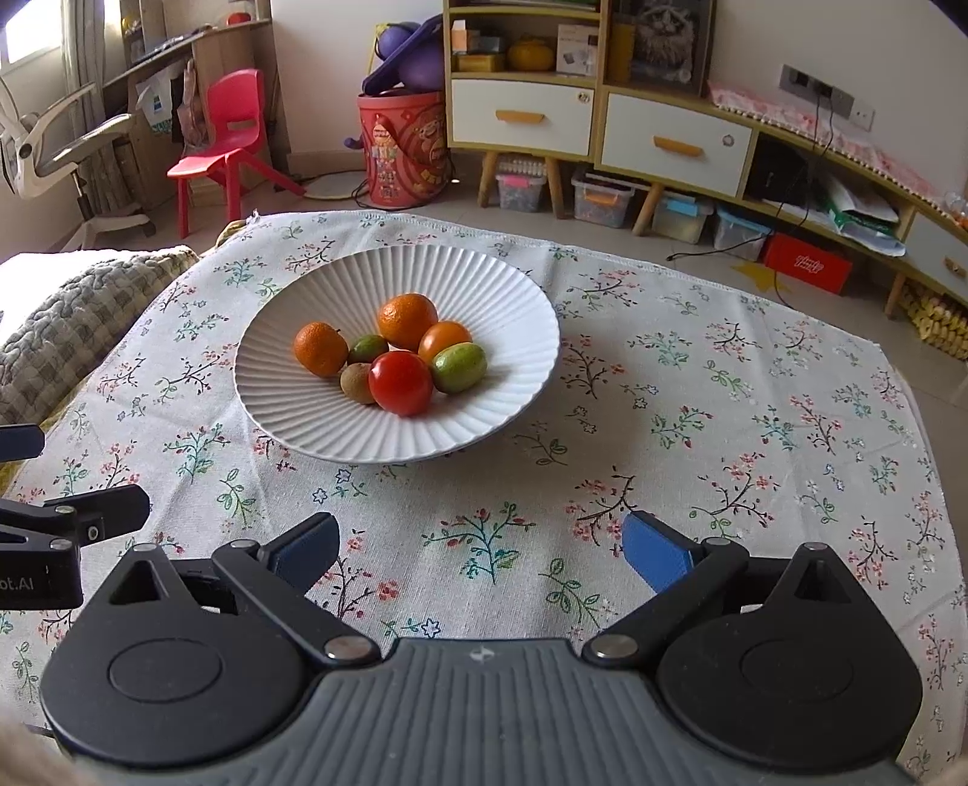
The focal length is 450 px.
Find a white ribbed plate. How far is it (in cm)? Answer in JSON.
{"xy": [472, 288], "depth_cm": 32.7}
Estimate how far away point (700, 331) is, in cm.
35.1
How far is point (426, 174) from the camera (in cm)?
116.8
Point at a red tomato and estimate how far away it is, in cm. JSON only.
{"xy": [401, 383], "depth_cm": 24.4}
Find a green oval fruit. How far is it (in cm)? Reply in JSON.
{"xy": [458, 367], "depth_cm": 25.6}
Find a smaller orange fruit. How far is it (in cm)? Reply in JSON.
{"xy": [320, 347], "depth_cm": 26.4}
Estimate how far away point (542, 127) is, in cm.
94.9
